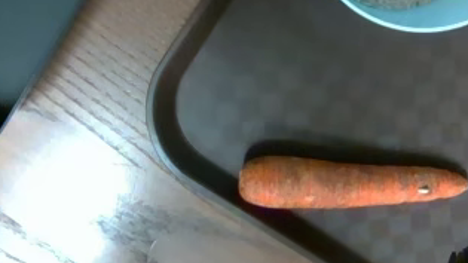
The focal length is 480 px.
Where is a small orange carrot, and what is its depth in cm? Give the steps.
Pixel: (284, 183)
Edge pixels: (239, 179), (462, 192)
Apparent size = √((462 - 239)² + (192 - 179)²) = 223 px
Real size ≈ 12.8 cm
Depth = focal length · real size / apparent size = 480 · 12.8 / 223 = 27.6 cm
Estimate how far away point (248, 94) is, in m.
0.27
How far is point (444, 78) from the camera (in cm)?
27.3
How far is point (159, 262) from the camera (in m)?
0.29
